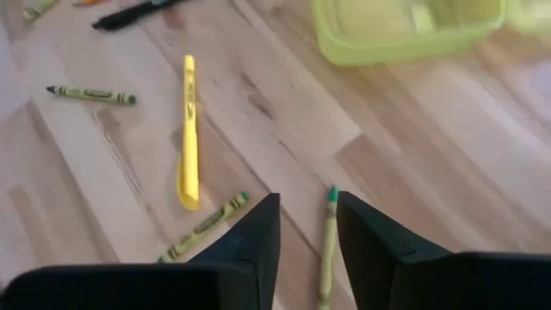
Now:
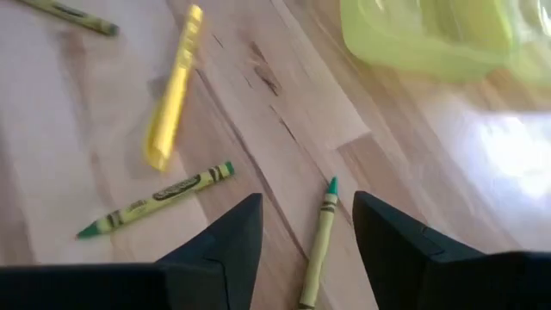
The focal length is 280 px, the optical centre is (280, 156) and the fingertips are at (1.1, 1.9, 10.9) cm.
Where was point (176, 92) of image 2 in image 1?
[191, 143]
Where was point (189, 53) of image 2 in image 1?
[193, 105]
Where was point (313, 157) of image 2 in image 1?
[313, 169]
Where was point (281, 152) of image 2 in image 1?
[284, 172]
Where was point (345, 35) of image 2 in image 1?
[324, 51]
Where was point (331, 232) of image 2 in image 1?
[337, 233]
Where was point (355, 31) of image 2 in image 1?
[332, 49]
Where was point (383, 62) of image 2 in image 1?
[367, 63]
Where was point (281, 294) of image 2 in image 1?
[304, 286]
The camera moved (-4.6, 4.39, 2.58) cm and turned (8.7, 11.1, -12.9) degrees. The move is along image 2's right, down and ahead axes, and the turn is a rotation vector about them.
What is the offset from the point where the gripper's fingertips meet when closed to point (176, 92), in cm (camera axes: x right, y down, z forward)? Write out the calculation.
In image 1: (191, 143)
Lens distortion: small
With the camera's turn undone = (191, 143) rotated by (-8.7, -11.1, 12.9) degrees = (128, 158)
Disparity in y = 158 - 92 = 66 px
Pixels from centre = 158 - 156 = 2 px
Depth = (focal length * move down - pixels from centre * move ahead) / disparity = (280 * 4.39 - 2 * 2.58) / 66 = (1229.2 - 5.16) / 66 = 1224.04 / 66 = 18.5 cm
Right of the camera = (x - centre x) * depth / focal length = (176 - 280) * 18.5 / 280 = -6.9 cm
Down from the camera = (y - centre y) * depth / focal length = (92 - 156) * 18.5 / 280 = -4.2 cm
Offset = (right, down, depth) - fingertips = (-6.9, -4.2, 18.5) - (1.1, 1.9, 10.9) = (-8.0, -6.1, 7.6) cm
Between the fingers? no
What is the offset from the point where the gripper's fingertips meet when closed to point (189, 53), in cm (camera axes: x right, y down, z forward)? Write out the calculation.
In image 1: (193, 105)
Lens distortion: small
With the camera's turn undone = (193, 105) rotated by (-8.7, -11.1, 12.9) degrees = (142, 120)
Disparity in y = 120 - 53 = 67 px
Pixels from centre = 120 - 156 = -36 px
Depth = (focal length * move down - pixels from centre * move ahead) / disparity = (280 * 4.39 - (-36) * 2.58) / 67 = (1229.2 - (-92.88)) / 67 = 1322.08 / 67 = 19.7 cm
Right of the camera = (x - centre x) * depth / focal length = (189 - 280) * 19.7 / 280 = -6.4 cm
Down from the camera = (y - centre y) * depth / focal length = (53 - 156) * 19.7 / 280 = -7.2 cm
Offset = (right, down, depth) - fingertips = (-6.4, -7.2, 19.7) - (1.1, 1.9, 10.9) = (-7.5, -9.1, 8.8) cm
Between the fingers? no
